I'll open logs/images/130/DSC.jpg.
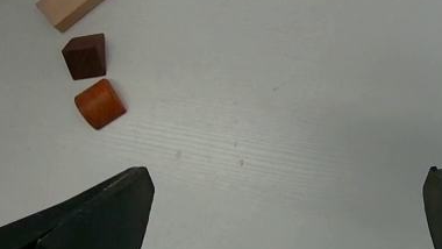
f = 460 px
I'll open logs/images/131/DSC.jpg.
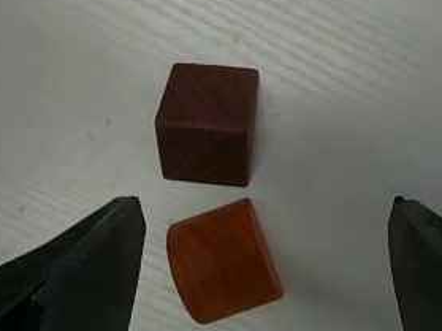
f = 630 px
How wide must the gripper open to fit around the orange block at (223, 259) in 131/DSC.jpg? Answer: 3.2 centimeters
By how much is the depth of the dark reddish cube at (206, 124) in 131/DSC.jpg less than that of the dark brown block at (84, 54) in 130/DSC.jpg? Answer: 18.9 centimeters
